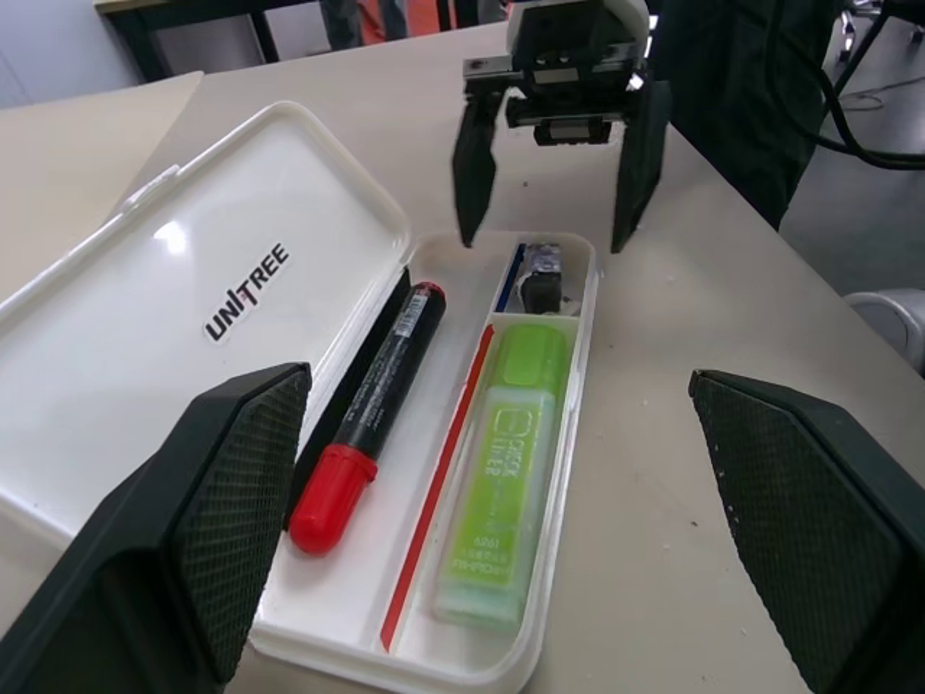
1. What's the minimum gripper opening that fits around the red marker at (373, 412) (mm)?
Roughly 16 millimeters
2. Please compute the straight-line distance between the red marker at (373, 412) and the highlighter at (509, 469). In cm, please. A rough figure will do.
Roughly 5 centimeters
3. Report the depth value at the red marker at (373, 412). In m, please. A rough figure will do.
Roughly 0.20 meters
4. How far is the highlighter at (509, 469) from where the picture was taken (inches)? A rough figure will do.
Roughly 7 inches
